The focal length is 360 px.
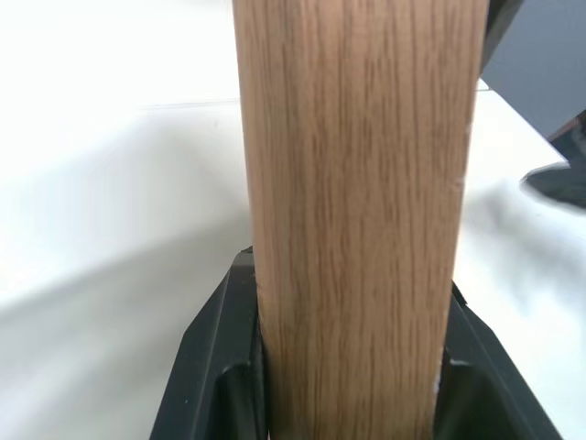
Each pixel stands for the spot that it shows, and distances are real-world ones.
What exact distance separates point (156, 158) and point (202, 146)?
3.0 centimetres

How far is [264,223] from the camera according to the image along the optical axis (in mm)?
54

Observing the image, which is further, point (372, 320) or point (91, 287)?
point (91, 287)

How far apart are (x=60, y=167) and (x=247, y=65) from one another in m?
0.152

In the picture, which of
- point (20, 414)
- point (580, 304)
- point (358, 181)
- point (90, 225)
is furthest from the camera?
point (580, 304)

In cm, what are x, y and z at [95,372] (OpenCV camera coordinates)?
(-6.8, 5.3, 12.6)

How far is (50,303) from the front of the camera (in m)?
0.132

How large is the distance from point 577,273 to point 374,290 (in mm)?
374

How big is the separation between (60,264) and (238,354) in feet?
0.389

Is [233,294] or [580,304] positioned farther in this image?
[580,304]

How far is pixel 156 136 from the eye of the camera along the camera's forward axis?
0.663 ft

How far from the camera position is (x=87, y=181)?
16.8 centimetres

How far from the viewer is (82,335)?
0.131 meters

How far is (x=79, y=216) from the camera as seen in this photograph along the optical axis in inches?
6.15

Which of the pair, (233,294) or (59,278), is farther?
(59,278)

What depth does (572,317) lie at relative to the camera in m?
0.282

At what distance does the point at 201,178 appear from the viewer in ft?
0.652

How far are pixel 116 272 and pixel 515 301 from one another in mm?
265

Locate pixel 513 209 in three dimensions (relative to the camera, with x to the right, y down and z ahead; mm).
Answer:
(213, -12, 342)

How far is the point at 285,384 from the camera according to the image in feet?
0.190

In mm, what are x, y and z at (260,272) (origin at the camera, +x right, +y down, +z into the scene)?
(-5, 8, 57)

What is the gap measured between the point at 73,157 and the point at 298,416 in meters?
0.166

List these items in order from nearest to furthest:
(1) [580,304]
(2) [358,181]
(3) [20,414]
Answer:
(2) [358,181], (3) [20,414], (1) [580,304]
